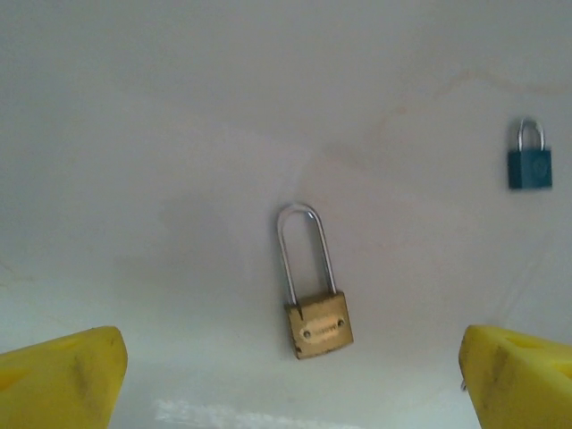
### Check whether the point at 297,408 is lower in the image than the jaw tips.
Yes.

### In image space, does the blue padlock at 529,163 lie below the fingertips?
No.

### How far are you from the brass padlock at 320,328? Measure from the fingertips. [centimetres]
7.7 cm.

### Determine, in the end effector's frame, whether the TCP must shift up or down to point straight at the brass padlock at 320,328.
Down.

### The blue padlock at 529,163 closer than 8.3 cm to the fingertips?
No.

